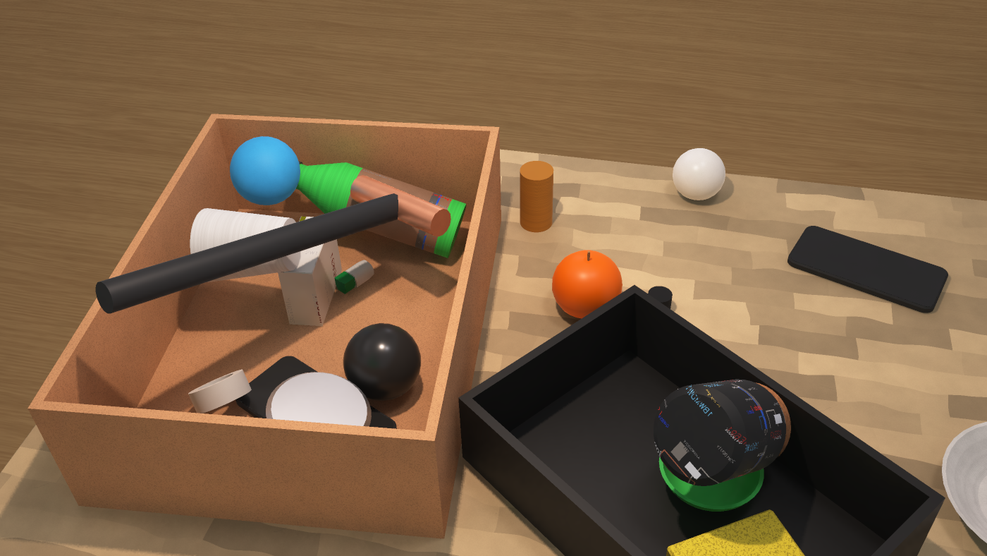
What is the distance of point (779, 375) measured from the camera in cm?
86.7

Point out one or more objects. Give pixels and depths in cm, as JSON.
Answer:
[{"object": "jar", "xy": [720, 430], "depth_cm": 67.6}, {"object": "plug", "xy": [354, 276], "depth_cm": 95.1}]

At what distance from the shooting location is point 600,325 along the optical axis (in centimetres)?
83.2

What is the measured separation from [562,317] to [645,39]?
6.902 feet

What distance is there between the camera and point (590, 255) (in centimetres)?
90.4

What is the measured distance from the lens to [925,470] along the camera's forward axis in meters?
0.786

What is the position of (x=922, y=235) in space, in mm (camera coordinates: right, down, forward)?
(451, -45, 1011)

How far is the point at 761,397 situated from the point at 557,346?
17.2cm

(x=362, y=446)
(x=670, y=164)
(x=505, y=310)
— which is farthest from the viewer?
(x=670, y=164)

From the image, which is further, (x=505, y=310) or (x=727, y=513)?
(x=505, y=310)

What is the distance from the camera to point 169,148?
8.135 ft

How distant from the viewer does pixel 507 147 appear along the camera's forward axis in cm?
244.8

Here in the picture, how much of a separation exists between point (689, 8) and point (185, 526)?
8.571 feet

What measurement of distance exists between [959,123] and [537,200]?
75.22 inches

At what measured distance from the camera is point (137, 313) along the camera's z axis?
84.1 centimetres

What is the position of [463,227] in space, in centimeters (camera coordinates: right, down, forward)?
(-3.2, -5.4, 103.2)

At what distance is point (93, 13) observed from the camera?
306.6 centimetres

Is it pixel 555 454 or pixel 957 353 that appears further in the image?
pixel 957 353
